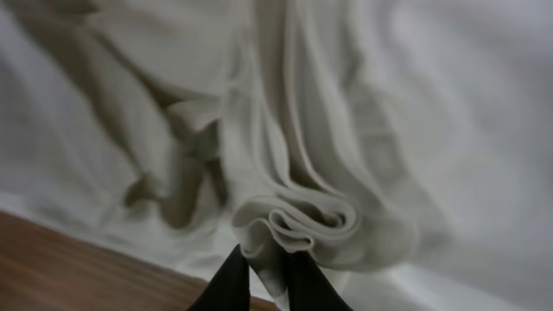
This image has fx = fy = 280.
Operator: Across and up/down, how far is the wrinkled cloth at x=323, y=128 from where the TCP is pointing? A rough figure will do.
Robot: Move 16 mm right and 41 mm up to align with the wrinkled cloth at x=323, y=128.
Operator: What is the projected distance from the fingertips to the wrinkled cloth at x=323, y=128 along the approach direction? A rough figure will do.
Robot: Around 16 mm forward.
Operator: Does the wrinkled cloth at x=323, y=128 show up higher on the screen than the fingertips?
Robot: Yes.
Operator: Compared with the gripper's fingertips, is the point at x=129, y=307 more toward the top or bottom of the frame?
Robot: The point at x=129, y=307 is nearer the bottom of the frame than the gripper's fingertips.
